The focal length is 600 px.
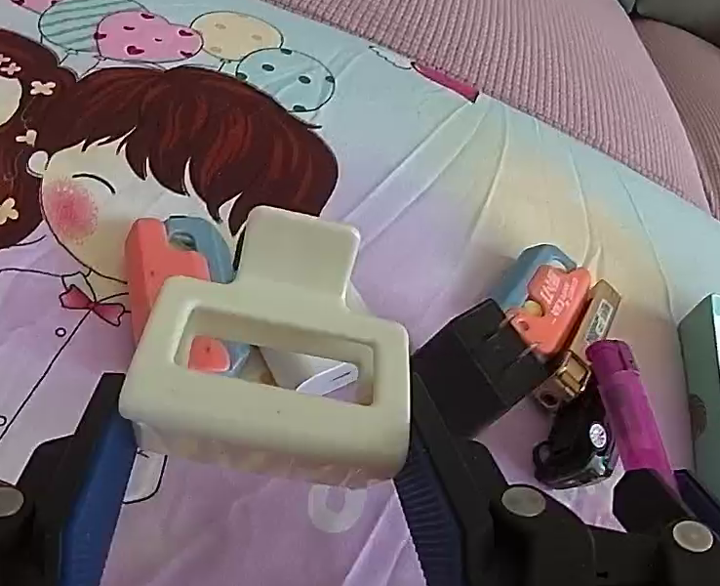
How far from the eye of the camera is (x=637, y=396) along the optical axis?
0.630ft

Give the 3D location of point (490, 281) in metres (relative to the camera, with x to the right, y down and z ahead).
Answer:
(0.064, -0.005, 0.292)

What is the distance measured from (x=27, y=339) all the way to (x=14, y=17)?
8.31 inches

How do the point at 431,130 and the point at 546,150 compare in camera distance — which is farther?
the point at 546,150

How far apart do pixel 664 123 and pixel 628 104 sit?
56 mm

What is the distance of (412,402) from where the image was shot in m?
0.11

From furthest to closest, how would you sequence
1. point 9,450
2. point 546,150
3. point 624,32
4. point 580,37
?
point 624,32 → point 580,37 → point 546,150 → point 9,450

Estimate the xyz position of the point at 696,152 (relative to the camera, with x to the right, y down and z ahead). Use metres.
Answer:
(0.381, -0.142, 0.580)

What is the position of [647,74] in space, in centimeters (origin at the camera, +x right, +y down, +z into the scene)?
(33.1, -23.0, 58.6)

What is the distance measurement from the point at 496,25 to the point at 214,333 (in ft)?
1.54

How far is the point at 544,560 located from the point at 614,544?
0.056 feet

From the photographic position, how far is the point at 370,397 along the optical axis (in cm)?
11.0

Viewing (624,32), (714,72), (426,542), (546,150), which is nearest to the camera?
(426,542)

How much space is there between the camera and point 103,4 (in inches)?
12.42

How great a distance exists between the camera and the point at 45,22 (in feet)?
0.94

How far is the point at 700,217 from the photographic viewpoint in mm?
419

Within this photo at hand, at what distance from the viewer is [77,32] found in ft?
0.95

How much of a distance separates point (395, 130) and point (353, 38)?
11.0 centimetres

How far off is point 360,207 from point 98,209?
123 millimetres

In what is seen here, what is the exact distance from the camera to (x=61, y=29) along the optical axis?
28.7 cm

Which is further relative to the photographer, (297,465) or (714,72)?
(714,72)

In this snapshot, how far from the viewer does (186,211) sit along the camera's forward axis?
0.826 ft

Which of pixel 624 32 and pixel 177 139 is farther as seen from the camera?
pixel 624 32
